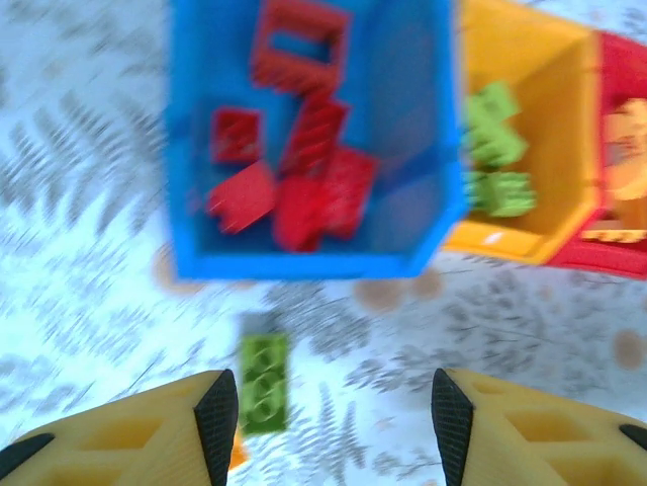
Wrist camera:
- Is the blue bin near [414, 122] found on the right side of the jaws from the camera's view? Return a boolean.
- true
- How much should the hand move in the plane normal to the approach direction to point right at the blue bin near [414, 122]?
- right: 5.2 cm / up: 3.3 cm
